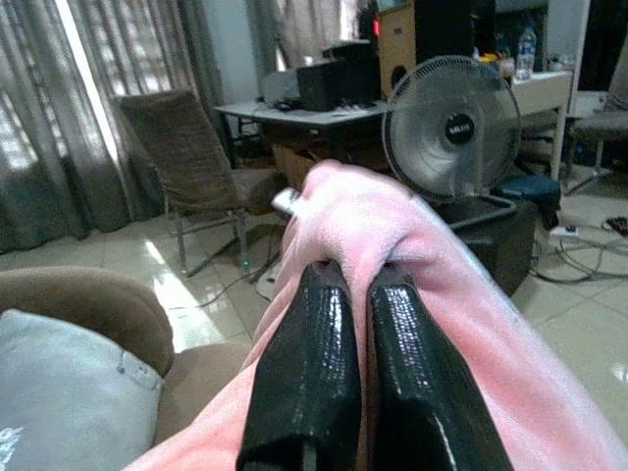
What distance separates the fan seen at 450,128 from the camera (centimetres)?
116 centimetres

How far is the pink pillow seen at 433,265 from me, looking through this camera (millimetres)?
102 millimetres

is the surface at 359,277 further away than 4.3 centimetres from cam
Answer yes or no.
Yes

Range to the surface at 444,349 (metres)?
0.06 metres

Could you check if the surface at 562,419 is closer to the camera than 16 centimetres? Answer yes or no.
Yes

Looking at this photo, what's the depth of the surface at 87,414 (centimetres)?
52 centimetres

